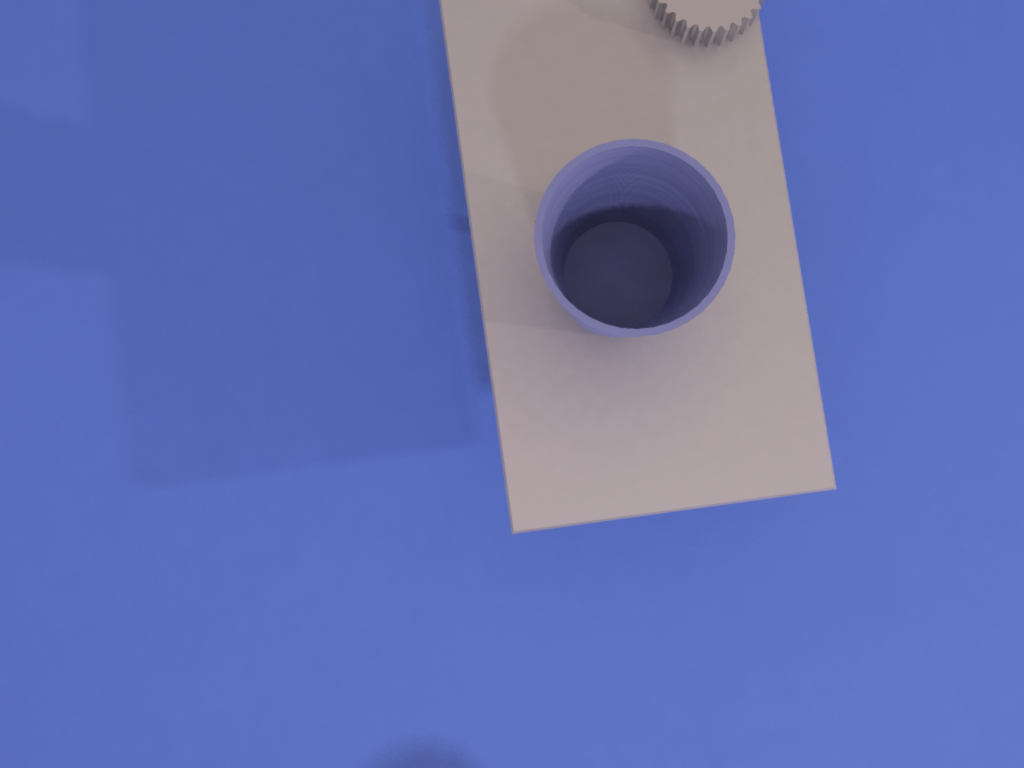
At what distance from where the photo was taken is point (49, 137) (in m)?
0.688

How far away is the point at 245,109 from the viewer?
690 mm

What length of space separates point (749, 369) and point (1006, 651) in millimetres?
213

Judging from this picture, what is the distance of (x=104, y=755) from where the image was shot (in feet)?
2.146

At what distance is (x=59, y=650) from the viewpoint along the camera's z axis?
0.660m

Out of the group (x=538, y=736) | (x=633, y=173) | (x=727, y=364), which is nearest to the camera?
(x=633, y=173)

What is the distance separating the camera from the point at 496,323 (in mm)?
589

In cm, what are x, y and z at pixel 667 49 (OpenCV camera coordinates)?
(7.1, -15.3, 60.3)

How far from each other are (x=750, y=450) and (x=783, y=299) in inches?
2.73

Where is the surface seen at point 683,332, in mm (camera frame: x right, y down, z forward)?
(76, -23, 589)

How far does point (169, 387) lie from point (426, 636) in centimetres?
18.2

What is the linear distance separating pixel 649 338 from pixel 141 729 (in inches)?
12.54

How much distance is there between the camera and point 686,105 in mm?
600

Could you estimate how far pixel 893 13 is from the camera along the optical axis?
697 millimetres

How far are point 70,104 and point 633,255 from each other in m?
0.315

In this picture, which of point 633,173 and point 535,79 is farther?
point 535,79

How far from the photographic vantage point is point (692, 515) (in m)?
0.668

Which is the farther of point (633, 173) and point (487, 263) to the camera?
point (487, 263)

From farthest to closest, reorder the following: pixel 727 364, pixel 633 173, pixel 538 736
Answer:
pixel 538 736, pixel 727 364, pixel 633 173

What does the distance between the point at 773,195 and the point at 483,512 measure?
213mm

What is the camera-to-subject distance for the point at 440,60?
0.693m

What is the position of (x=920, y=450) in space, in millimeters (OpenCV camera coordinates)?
(208, 34, 672)
